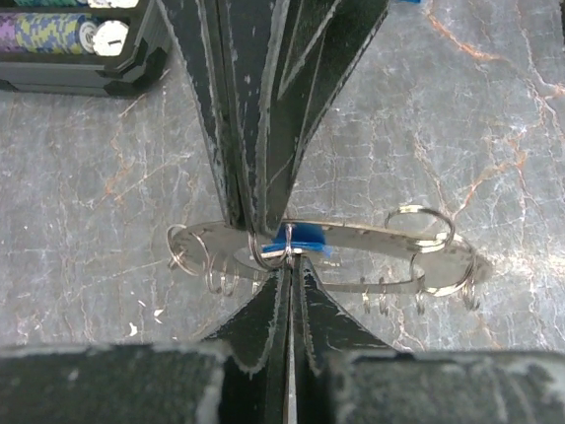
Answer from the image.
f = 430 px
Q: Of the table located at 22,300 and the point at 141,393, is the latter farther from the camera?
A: no
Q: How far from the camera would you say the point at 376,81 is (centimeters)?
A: From the viewpoint of this photo, the point at 376,81 is 38.5 cm away.
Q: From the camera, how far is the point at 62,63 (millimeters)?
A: In camera coordinates, the point at 62,63 has a depth of 389 mm.
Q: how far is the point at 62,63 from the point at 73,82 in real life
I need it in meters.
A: The point at 73,82 and the point at 62,63 sit about 0.025 m from each other.
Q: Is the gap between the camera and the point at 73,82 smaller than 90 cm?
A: yes
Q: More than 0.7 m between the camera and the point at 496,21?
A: no
